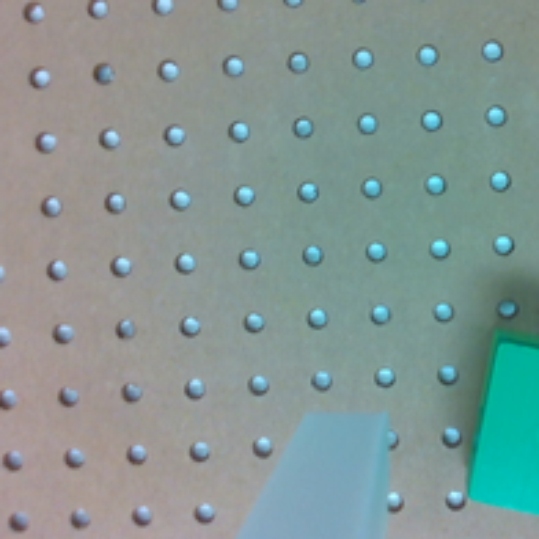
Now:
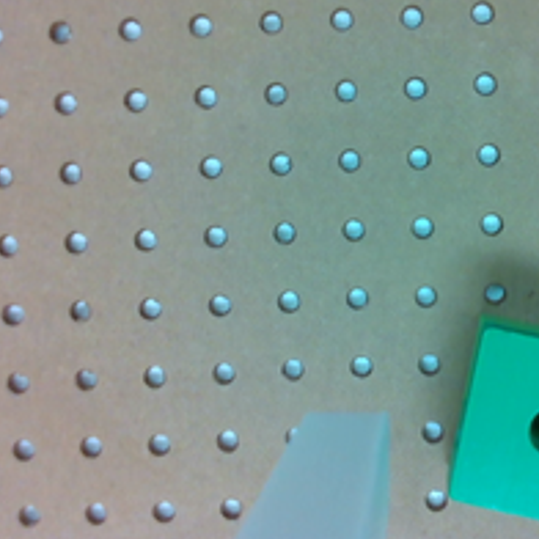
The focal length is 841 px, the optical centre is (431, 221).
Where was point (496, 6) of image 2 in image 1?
[505, 45]
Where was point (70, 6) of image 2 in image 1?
[112, 49]
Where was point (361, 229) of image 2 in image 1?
[383, 251]
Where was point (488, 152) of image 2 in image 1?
[499, 179]
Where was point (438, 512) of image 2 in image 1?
[458, 511]
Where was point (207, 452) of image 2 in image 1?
[244, 458]
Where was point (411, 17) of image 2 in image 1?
[426, 56]
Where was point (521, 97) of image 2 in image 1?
[529, 128]
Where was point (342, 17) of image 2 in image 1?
[363, 57]
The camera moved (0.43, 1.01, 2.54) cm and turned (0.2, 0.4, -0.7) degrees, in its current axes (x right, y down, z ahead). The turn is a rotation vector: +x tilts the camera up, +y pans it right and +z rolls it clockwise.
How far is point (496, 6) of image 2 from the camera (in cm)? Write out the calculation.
In image 1: (505, 45)
Lens distortion: small
With the camera's turn undone = (505, 45) rotated by (-0.2, -0.4, 0.7) degrees = (501, 49)
Disparity in y = 49 - 6 = 43 px
Pixels from centre = 49 - 221 = -172 px
Depth = (focal length * move down - pixels from centre * move ahead) / disparity = (841 * 1.01 - (-172) * 2.54) / 43 = (849.41 - (-436.88)) / 43 = 1286.29 / 43 = 29.9 cm
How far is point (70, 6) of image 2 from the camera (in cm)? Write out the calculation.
In image 1: (112, 49)
Lens distortion: small
With the camera's turn undone = (112, 49) rotated by (-0.2, -0.4, 0.7) degrees = (108, 48)
Disparity in y = 48 - 6 = 42 px
Pixels from centre = 48 - 221 = -173 px
Depth = (focal length * move down - pixels from centre * move ahead) / disparity = (841 * 1.01 - (-173) * 2.54) / 42 = (849.41 - (-439.42)) / 42 = 1288.83 / 42 = 30.7 cm
